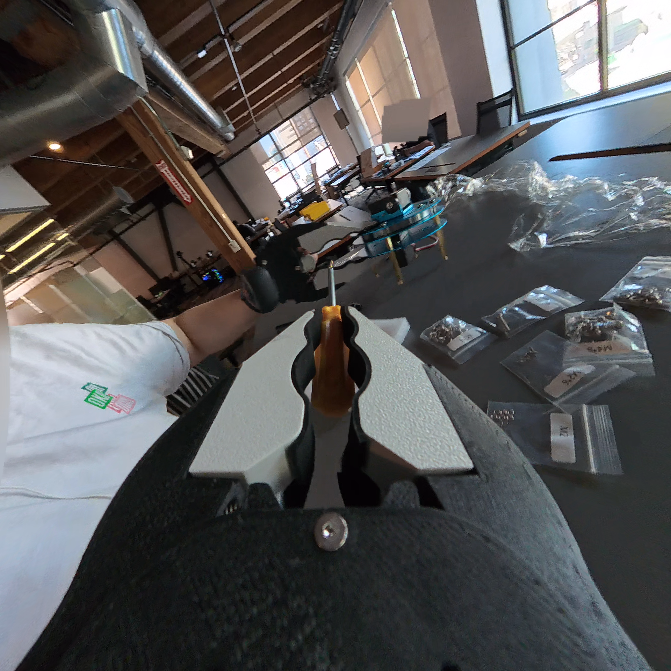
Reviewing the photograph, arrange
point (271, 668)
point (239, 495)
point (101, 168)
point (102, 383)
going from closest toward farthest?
point (271, 668), point (239, 495), point (102, 383), point (101, 168)

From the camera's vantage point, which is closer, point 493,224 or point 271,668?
point 271,668

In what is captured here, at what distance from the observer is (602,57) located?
2922mm

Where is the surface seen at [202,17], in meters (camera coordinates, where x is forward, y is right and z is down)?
(3.163, -1.498, -3.572)

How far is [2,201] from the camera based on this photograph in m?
2.537

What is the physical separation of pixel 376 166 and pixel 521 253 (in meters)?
4.810

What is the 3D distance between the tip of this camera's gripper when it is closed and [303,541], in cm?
11.5

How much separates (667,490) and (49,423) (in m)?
0.434

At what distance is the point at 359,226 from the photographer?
352mm

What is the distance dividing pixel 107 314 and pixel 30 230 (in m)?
1.121

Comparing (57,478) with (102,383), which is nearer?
(57,478)

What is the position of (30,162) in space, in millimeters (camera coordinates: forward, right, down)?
(3861, -4187, -2375)

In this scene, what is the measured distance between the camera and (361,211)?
95.87 inches

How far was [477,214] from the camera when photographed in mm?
440

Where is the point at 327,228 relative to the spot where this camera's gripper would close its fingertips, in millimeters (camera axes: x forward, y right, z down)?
(195, -8, -119)

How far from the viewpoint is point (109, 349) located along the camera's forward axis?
35.8 centimetres

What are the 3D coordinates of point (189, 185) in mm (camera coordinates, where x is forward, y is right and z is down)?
(3035, -1573, -1622)

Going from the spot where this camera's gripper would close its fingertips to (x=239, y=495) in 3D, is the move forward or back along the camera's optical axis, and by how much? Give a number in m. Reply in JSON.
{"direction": "back", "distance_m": 0.092}

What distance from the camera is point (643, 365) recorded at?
0.533 feet

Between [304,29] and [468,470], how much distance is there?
7.049 m

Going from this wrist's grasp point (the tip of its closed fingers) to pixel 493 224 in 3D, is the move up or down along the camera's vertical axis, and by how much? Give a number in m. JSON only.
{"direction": "up", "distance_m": 0.140}

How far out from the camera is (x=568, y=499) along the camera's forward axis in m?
0.141

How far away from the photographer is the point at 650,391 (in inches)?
6.17

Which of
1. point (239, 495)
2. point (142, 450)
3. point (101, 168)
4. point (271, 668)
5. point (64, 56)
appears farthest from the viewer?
point (101, 168)

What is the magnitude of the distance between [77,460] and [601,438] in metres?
0.394

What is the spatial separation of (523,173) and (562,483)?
46.8cm

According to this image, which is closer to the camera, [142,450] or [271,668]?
[271,668]
